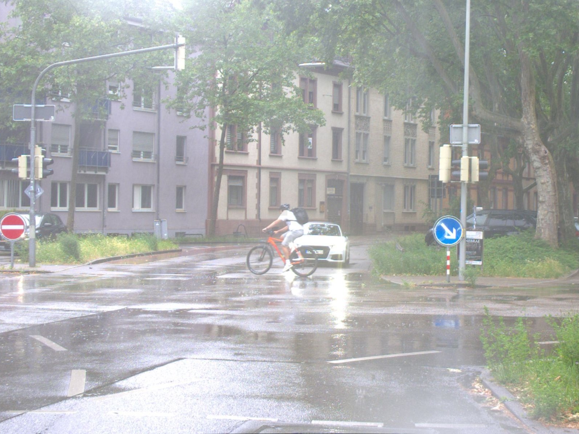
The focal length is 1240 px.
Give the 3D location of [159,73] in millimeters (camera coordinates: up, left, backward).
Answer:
(6626, 6063, -57888)

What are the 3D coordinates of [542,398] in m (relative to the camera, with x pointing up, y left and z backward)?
(-1.41, -1.98, -9.69)

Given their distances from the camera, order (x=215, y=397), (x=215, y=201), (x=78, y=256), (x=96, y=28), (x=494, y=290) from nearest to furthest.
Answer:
(x=215, y=397) < (x=494, y=290) < (x=78, y=256) < (x=96, y=28) < (x=215, y=201)

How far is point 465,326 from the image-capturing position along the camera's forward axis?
2707 cm

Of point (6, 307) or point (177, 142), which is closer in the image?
point (6, 307)

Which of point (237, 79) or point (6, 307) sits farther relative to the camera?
point (237, 79)

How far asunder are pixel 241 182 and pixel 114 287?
45.1m

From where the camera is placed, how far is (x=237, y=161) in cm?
7370

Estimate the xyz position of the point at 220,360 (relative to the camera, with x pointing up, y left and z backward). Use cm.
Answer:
(-137, 65, -1188)

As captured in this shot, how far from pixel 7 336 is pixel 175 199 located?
39961 mm

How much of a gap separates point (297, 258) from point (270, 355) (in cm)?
1869

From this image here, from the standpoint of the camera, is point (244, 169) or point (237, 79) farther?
point (244, 169)

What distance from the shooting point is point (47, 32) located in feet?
171

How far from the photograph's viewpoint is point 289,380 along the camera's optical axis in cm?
1077

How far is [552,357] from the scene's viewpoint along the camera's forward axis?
34.8 ft

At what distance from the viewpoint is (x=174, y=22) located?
55.7 m

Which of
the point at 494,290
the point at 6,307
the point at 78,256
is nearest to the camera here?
the point at 494,290

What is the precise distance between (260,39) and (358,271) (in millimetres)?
33424

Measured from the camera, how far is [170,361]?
38.7 feet

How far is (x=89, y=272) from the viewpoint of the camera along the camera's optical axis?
2994cm

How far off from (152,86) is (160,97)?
0.80 meters

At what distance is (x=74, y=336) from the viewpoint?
29.6 meters

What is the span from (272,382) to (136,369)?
4.39 ft
